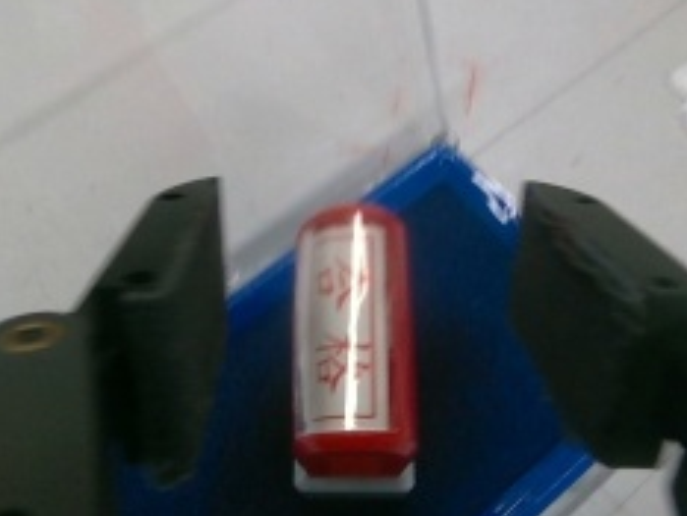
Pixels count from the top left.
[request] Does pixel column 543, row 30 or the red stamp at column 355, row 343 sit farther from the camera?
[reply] pixel column 543, row 30
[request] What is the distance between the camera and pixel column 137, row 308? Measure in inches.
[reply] 3.0
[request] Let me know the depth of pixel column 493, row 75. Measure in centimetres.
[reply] 20.3
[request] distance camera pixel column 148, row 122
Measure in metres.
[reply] 0.196
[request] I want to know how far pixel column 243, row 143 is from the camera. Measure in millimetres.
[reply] 193
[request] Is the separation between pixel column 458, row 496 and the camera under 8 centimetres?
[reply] Nope
